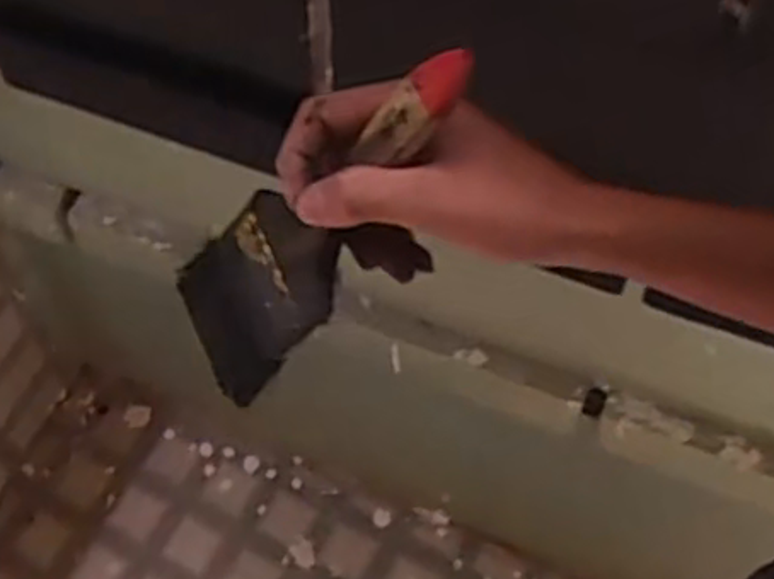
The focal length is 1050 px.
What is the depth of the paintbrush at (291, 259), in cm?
45.5
